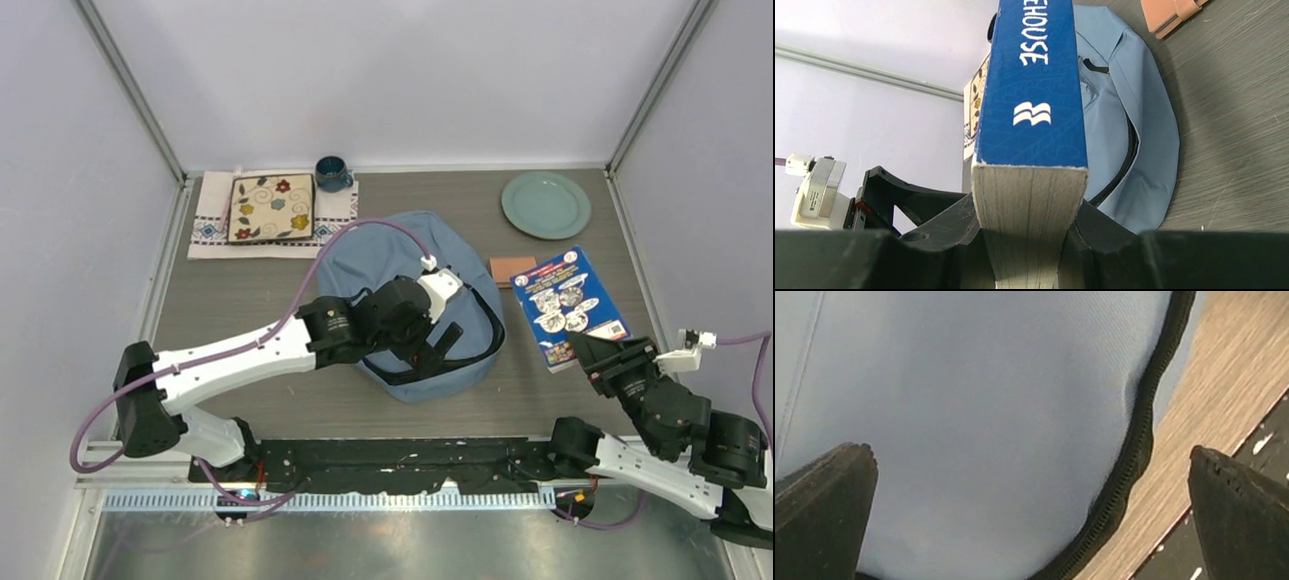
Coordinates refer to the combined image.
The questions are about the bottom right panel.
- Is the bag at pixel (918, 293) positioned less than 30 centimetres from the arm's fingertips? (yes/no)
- yes
